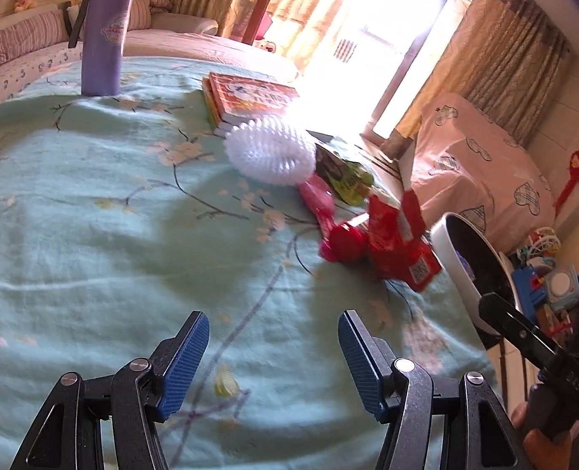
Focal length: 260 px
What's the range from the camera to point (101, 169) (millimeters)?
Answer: approximately 182 mm
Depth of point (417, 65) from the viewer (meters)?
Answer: approximately 1.613 m
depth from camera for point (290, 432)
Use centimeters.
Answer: approximately 11.2 cm
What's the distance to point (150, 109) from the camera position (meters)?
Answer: approximately 0.265 m
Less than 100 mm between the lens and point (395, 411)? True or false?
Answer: true
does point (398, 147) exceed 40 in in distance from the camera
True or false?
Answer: true
